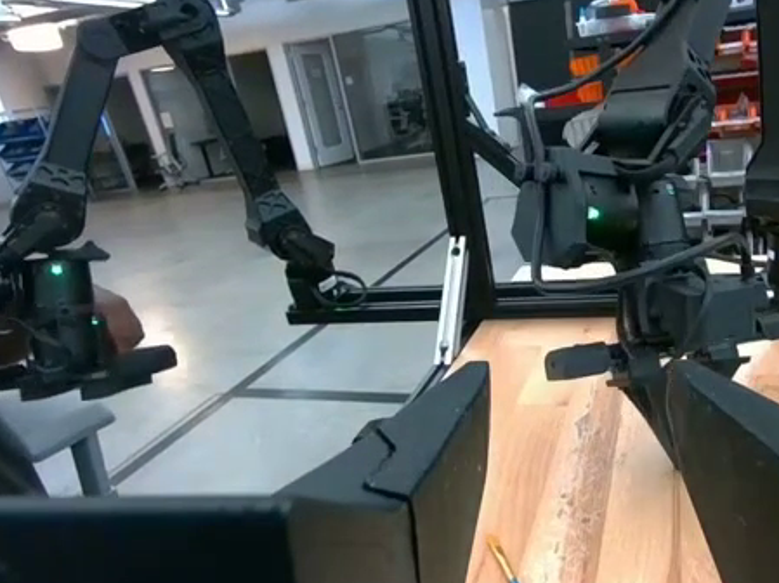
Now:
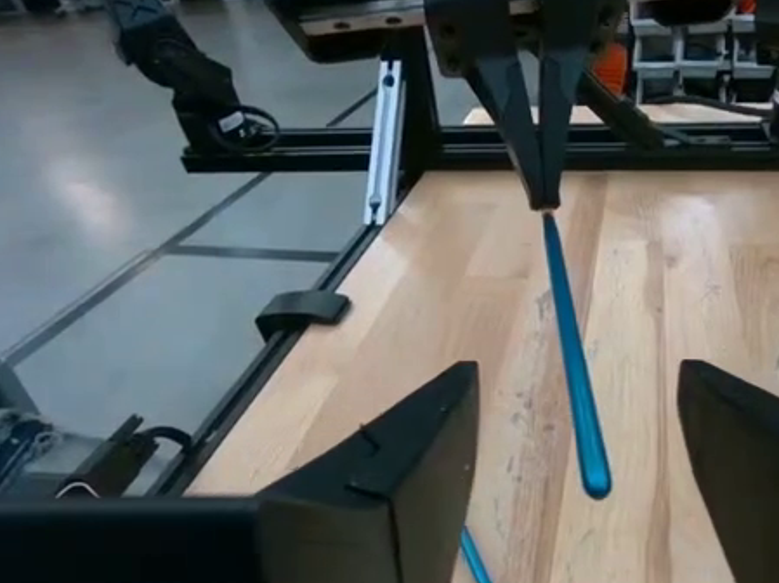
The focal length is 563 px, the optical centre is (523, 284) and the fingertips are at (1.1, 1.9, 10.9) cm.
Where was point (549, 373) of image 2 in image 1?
[586, 479]
